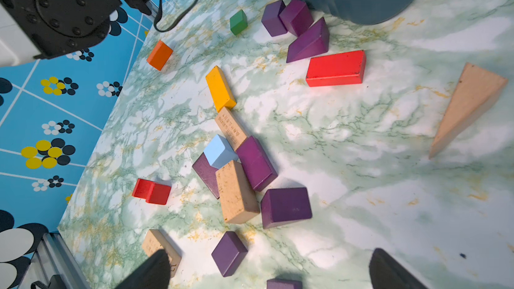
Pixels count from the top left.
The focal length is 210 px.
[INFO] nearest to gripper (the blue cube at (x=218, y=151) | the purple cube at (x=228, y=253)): the purple cube
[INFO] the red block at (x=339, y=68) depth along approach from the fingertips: 16.8 cm
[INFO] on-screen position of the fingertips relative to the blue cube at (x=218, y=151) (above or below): below
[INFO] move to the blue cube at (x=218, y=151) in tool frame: left 5.8 cm / down 3.5 cm / forward 16.1 cm
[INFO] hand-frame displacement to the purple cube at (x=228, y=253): left 3.8 cm / down 10.6 cm / forward 8.2 cm
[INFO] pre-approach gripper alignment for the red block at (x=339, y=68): right 7.8 cm / up 5.5 cm
